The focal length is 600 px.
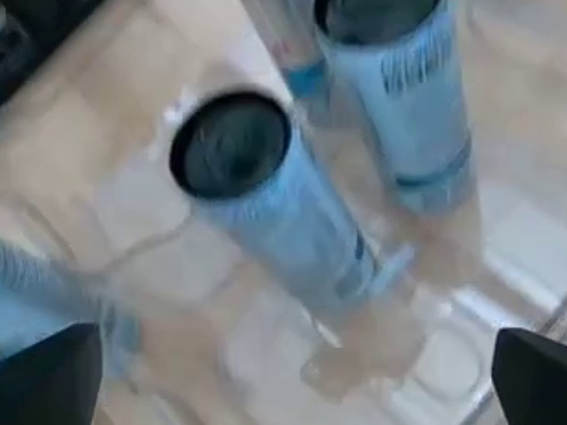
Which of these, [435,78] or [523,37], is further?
[523,37]

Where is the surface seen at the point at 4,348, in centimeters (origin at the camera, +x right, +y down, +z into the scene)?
(-15.4, 7.5, 31.4)

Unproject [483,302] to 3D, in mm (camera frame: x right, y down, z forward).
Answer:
(113, 52, 343)

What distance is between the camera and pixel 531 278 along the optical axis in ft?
1.12

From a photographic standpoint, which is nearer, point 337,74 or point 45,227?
point 337,74

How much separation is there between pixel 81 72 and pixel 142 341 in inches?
10.89

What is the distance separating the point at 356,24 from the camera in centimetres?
25.0

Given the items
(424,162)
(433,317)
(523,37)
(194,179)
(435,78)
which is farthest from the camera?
(523,37)

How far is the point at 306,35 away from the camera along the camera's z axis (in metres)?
0.34

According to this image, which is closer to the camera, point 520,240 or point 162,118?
point 520,240

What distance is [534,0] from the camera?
1.361 feet

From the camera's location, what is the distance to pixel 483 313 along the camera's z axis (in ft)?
1.12

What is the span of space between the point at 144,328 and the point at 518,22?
328 millimetres

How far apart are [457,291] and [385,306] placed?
0.04 metres

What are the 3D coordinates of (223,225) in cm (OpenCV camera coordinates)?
(-2.6, 0.6, 25.0)

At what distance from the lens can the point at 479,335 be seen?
33.7 centimetres

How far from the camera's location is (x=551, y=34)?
1.313 ft

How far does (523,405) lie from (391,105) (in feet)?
0.64

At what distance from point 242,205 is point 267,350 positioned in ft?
0.55

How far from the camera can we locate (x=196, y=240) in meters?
0.43

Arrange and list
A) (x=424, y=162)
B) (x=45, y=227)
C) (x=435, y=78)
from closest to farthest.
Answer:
(x=435, y=78) < (x=424, y=162) < (x=45, y=227)

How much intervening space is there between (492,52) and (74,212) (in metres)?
0.33

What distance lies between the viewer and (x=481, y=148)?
38.4 centimetres
